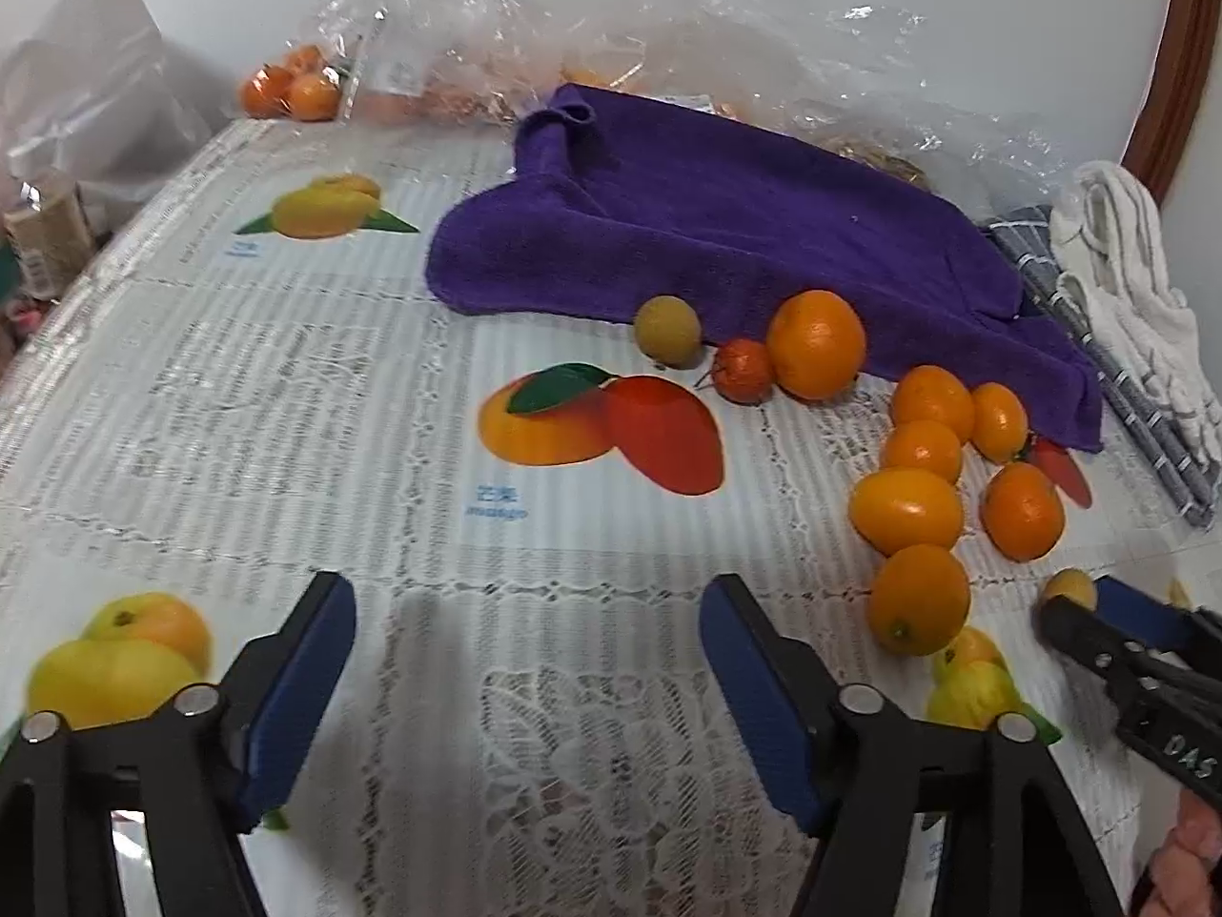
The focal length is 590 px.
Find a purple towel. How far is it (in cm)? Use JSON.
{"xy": [630, 199], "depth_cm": 29.8}
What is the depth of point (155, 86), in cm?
34.4
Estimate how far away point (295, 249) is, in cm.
23.9
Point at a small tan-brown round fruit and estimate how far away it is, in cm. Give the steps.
Location: (667, 329)
Endpoints: (667, 295), (667, 365)
Size in the image = 365 - 295 = 70 px
Physical size ≈ 2.6 cm
Distance from the camera = focal length × physical size / size in the image = 590 × 2.6 / 70 = 21.9 cm
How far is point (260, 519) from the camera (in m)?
0.152
